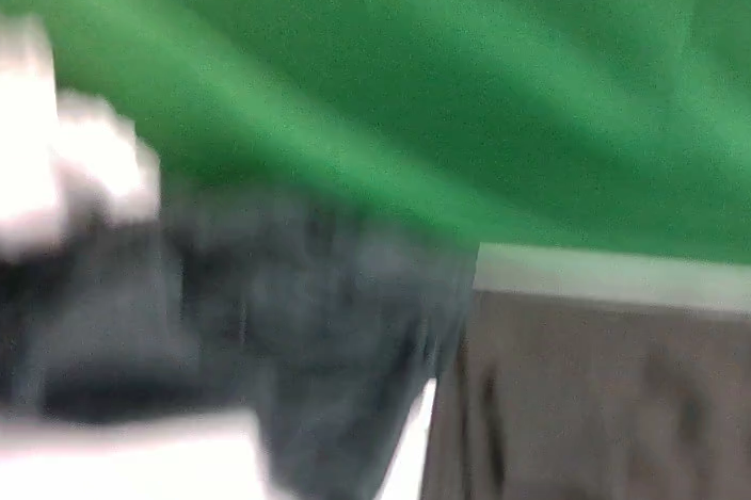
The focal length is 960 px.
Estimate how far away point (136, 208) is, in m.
0.449
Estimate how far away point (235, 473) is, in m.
0.443
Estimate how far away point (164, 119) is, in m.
0.481
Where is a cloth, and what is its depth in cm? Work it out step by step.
Position in the image: (277, 307)
Edges: (39, 256), (415, 397)
Size in the image = √((415 − 39)² + (397 − 256)²) = 402 px
True size ≈ 18.1 cm
Distance = focal length × true size / size in the image = 960 × 18.1 / 402 = 43.2 cm
